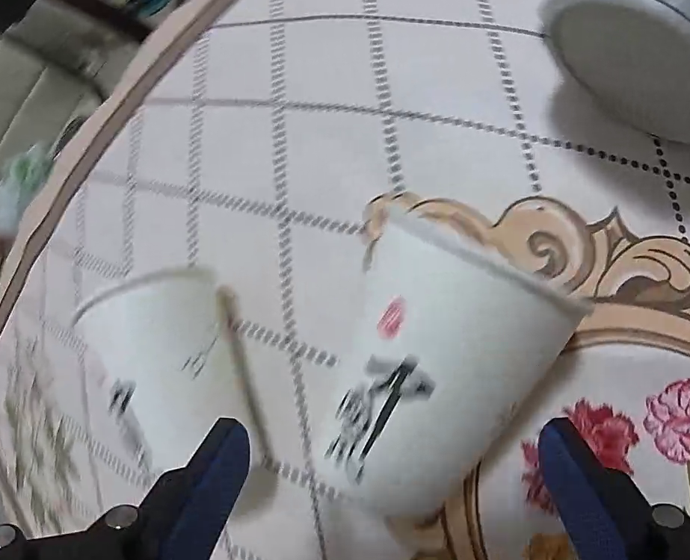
Q: From the camera, how far is pixel (30, 268)?
A. 31.9 cm
B. 46.8 cm
C. 21.7 cm
D. 68.7 cm
A: A. 31.9 cm
Q: In three-dimensional space, how far apart are pixel (451, 449) and pixel (151, 230)?
A. 103.9 cm
B. 21.0 cm
C. 61.0 cm
D. 35.8 cm
A: B. 21.0 cm
Q: Who is nearer to the camera, pixel (673, 517) or pixel (626, 124)?
A. pixel (626, 124)
B. pixel (673, 517)
A: B. pixel (673, 517)
Q: What depth does the camera see pixel (564, 31) at?
A. 48.2 cm
B. 25.0 cm
C. 6.7 cm
D. 12.9 cm
A: D. 12.9 cm
Q: Which is more close to camera, pixel (451, 449) or pixel (20, 110)?
A. pixel (20, 110)
B. pixel (451, 449)
A: B. pixel (451, 449)
Q: Less than 46 cm between the lens and pixel (151, 230)?
A. No
B. Yes
A: B. Yes
